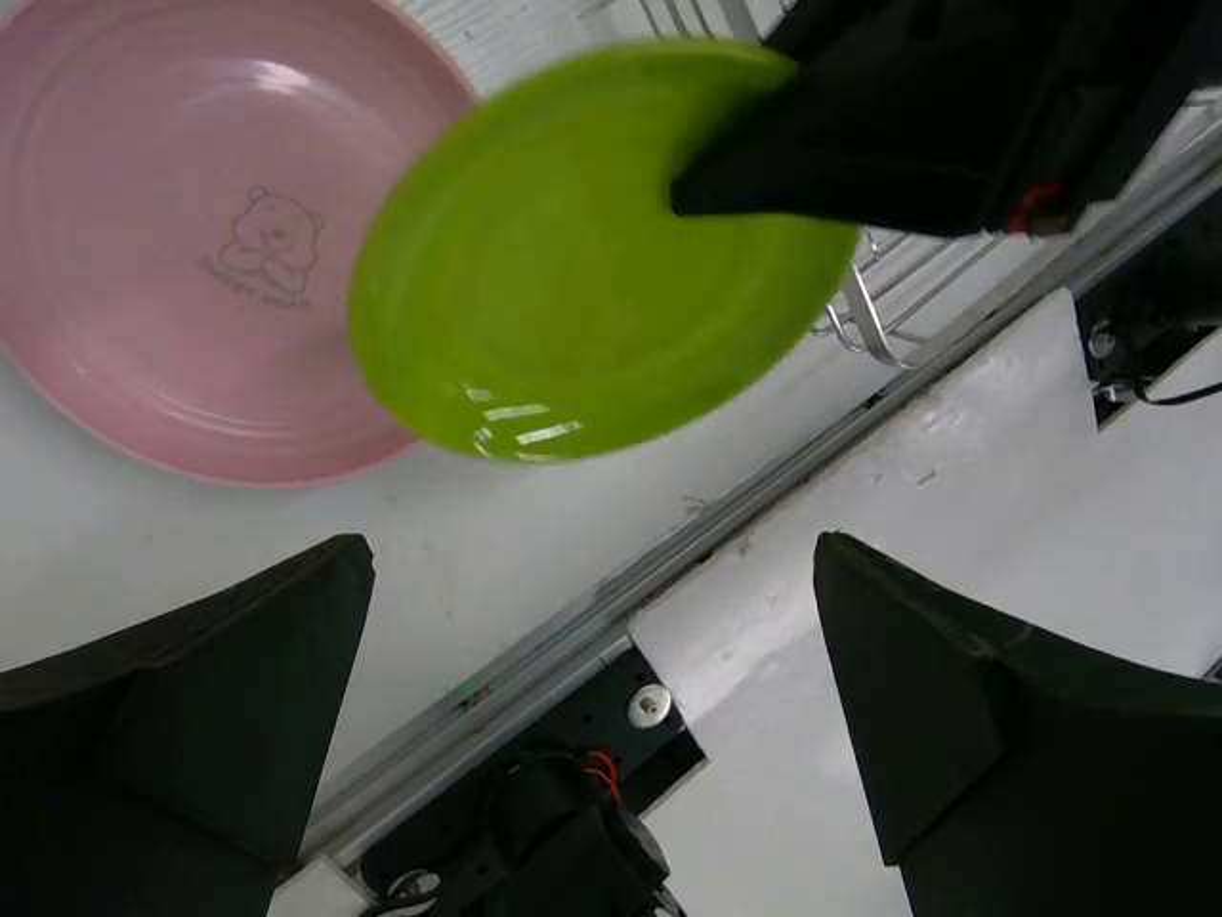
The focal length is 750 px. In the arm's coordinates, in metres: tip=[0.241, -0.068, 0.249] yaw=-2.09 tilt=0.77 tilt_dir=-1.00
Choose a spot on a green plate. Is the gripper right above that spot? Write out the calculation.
Green plate: at (545, 316)
Spot straight below the gripper: (463, 451)
Error right in the picture ≈ 0.023 m
Error up in the picture ≈ 0.044 m
Picture right, in the arm's axes = (cos(yaw), sin(yaw)) = (cos(-2.09), sin(-2.09)) = (-0.496, -0.868)
Picture up, in the arm's axes = (-sin(yaw), cos(yaw)) = (0.868, -0.496)
Move = error right × picture right + error up × picture up = 0.023 × (-0.496, -0.868) + 0.044 × (0.868, -0.496) = (0.027, -0.042) m
New position = tip + move = (0.241, -0.068) + (0.027, -0.042) = (0.268, -0.110) m
Distance to move = √(0.027² + (-0.042)²) = 0.050 m
Lined up (within 0.02 m)? 0.050 ≥ 0.02, so no
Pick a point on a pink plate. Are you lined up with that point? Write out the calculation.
Pink plate: at (205, 151)
Spot straight below the gripper: (463, 451)
Error right in the picture ≈ -0.073 m
Error up in the picture ≈ 0.108 m
Picture right, in the arm's axes = (cos(yaw), sin(yaw)) = (cos(-2.09), sin(-2.09)) = (-0.496, -0.868)
Picture up, in the arm's axes = (-sin(yaw), cos(yaw)) = (0.868, -0.496)
Move = error right × picture right + error up × picture up = -0.073 × (-0.496, -0.868) + 0.108 × (0.868, -0.496) = (0.130, 0.010) m
New position = tip + move = (0.241, -0.068) + (0.130, 0.010) = (0.371, -0.058) m
Distance to move = √(0.130² + 0.010²) = 0.130 m
Lined up (within 0.02 m)? 0.130 ≥ 0.02, so no
